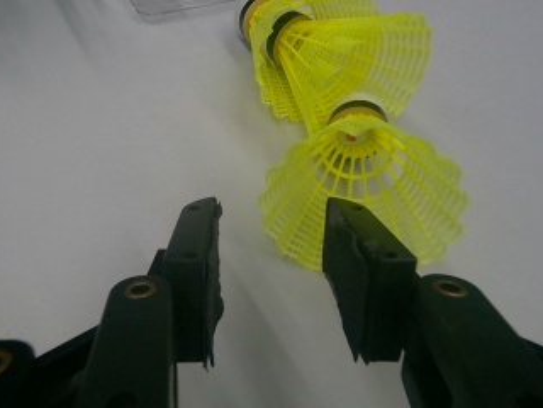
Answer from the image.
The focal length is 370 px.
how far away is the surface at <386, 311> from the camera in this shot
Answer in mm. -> 75 millimeters
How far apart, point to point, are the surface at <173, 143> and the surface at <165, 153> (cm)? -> 0.7 centimeters
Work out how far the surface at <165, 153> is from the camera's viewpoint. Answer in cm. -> 16.4 centimeters
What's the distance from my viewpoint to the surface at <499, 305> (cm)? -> 15.1 centimeters
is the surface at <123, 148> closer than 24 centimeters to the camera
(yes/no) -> Yes
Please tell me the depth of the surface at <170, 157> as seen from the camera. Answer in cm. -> 16.3 centimeters
